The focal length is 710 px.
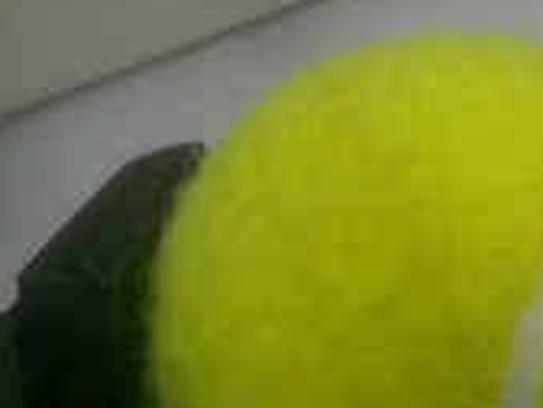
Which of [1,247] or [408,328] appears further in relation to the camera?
[1,247]

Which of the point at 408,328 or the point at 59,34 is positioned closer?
the point at 408,328

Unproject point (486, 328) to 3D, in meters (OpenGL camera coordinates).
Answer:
(0.018, -0.010, -0.057)

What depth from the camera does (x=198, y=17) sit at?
0.263 m

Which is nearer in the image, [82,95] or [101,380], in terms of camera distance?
[101,380]

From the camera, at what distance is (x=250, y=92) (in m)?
0.260

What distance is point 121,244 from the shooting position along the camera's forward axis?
7.5 centimetres

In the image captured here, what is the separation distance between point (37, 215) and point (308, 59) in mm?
109

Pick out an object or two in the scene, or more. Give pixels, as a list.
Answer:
- ball [463, 286]

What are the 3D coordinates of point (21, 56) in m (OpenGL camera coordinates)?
(-0.084, 0.051, -0.249)

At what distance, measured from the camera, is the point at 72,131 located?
264mm

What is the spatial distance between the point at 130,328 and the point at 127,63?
0.209 meters

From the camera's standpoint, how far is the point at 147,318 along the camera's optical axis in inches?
2.93

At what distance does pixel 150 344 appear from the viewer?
7.3cm

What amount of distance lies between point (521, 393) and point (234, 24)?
9.21 inches

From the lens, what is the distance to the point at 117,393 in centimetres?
7.3

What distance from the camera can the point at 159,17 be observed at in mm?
257

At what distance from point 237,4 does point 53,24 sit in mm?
65
